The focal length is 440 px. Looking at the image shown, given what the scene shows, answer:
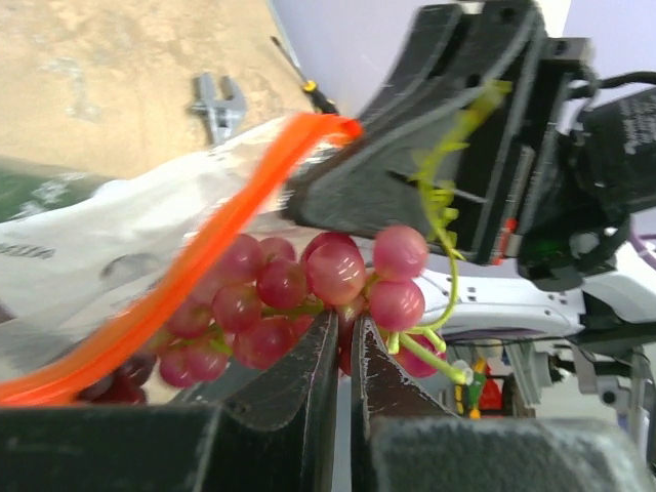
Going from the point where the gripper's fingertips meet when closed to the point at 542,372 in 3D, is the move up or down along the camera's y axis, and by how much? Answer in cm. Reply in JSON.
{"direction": "down", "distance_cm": 36.9}

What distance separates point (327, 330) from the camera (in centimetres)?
12.0

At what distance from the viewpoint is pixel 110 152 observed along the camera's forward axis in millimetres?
405

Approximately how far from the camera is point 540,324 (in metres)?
0.47

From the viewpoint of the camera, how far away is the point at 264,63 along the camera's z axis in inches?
24.07

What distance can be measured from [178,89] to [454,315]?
1.247 ft

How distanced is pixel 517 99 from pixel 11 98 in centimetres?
36.3

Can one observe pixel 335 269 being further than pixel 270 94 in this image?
No

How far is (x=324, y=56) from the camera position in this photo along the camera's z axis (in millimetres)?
713

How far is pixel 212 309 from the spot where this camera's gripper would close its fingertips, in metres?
0.04

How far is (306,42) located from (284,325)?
2.197 ft

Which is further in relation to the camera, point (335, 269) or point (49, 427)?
point (335, 269)

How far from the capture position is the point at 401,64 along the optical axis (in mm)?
178

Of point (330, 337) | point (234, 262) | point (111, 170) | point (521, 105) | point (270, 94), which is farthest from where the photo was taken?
point (270, 94)

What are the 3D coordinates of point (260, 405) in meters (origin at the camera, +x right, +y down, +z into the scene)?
(-0.011, 0.027, 0.075)

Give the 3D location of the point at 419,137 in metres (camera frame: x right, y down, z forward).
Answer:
(0.031, -0.037, 0.148)

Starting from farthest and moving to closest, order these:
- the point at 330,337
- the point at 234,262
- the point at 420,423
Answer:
1. the point at 234,262
2. the point at 330,337
3. the point at 420,423

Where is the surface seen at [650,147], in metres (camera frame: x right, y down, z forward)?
(0.159, -0.049, 0.202)

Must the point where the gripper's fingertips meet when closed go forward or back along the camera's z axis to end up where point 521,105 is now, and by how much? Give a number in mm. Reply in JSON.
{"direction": "forward", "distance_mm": 19}

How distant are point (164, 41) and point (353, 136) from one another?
0.42 m

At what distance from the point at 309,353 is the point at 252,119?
0.51 meters

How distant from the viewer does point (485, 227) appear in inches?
6.69

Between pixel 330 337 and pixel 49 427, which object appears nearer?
pixel 49 427

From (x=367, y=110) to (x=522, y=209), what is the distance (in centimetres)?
7.7

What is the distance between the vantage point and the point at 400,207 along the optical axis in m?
0.15

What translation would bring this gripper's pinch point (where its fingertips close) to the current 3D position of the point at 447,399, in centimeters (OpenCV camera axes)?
(23.0, 27.8, 70.4)

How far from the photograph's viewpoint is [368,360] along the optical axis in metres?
0.10
